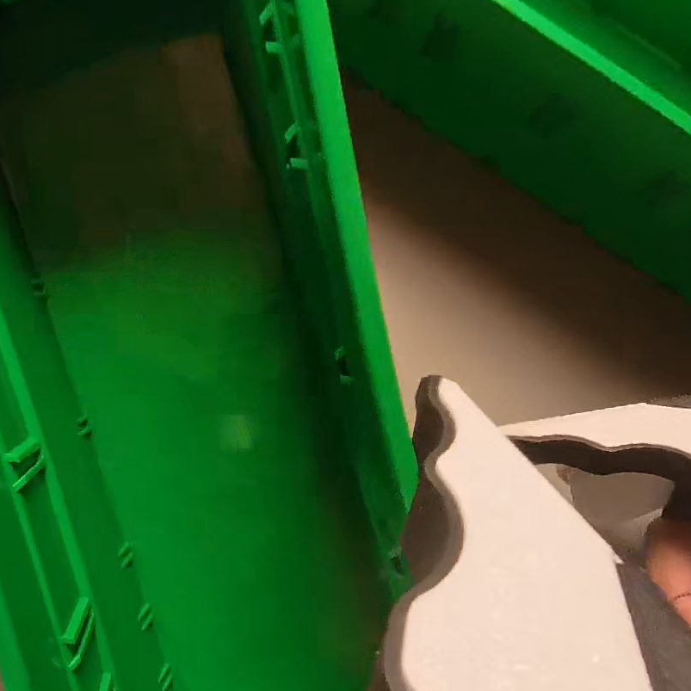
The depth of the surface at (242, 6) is 0.179m.
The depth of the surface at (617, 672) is 0.078m.
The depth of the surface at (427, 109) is 0.330m.
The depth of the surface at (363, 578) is 0.219m.
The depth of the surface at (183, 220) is 0.210m.
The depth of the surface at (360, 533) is 0.217m.
